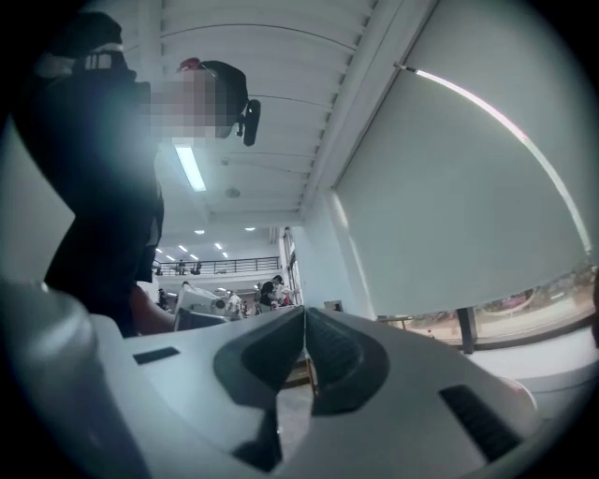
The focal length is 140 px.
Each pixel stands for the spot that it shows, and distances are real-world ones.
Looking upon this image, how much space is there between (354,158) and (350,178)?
9.38 inches

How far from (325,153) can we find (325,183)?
0.459 metres

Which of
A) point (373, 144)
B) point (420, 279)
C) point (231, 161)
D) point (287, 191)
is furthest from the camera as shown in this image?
point (287, 191)

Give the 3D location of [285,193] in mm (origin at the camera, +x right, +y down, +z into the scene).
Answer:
(-291, -766, 2368)

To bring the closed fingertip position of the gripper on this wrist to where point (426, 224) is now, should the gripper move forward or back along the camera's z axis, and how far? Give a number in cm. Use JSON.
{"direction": "forward", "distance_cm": 69.1}

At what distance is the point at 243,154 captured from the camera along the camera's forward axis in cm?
159.8

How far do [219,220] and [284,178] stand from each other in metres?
1.436

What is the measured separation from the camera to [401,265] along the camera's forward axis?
997mm

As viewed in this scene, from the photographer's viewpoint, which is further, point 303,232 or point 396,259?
point 303,232

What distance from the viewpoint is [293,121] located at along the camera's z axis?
134.0cm

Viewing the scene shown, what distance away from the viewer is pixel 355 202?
155.2 centimetres

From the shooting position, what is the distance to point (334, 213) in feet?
5.813

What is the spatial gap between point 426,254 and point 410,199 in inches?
16.72

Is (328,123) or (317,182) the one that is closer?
(328,123)

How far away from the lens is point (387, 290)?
1.132m

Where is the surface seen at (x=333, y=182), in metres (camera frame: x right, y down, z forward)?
(0.438, -0.778, 1.913)

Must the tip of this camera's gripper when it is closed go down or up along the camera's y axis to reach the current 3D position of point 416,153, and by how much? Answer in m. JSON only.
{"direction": "up", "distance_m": 0.672}

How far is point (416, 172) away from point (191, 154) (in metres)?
1.994

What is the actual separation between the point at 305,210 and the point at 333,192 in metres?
0.691

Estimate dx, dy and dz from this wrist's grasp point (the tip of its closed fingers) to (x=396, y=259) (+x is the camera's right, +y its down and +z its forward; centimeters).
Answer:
(78.9, 13.2, 94.6)

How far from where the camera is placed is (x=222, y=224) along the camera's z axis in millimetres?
2386

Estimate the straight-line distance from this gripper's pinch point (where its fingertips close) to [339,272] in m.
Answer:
1.567

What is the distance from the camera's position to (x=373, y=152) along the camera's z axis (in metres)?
1.191

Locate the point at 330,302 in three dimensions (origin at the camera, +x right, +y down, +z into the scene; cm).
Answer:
(36.2, 84.3, 171.7)

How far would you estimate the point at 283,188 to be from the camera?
226.9cm

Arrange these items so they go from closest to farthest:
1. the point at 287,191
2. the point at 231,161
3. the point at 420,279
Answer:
1. the point at 420,279
2. the point at 231,161
3. the point at 287,191

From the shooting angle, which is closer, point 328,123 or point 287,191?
point 328,123
